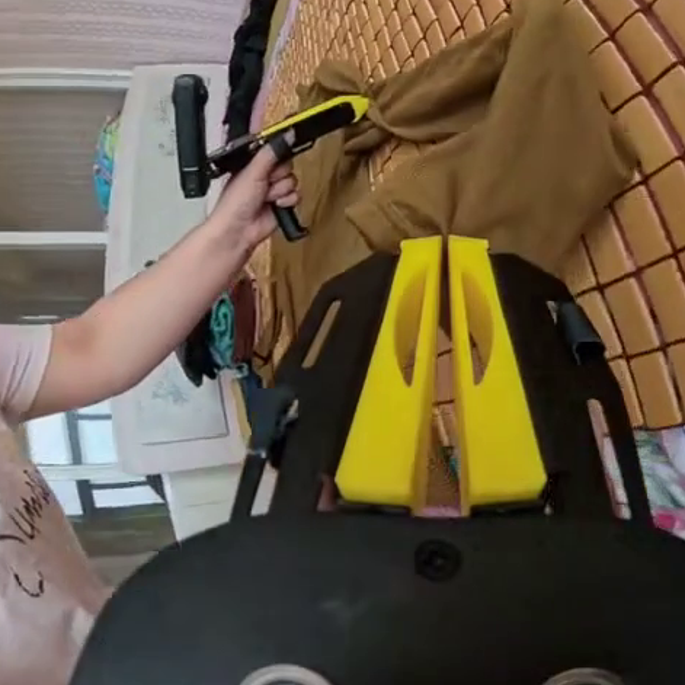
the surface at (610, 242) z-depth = 17.4 centimetres.
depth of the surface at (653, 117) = 13.1 centimetres.
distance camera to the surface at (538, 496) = 6.0 centimetres.
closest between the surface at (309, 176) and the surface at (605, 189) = The surface at (605, 189).
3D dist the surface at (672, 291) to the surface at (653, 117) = 8.5 centimetres.
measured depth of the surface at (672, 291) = 14.6 centimetres.
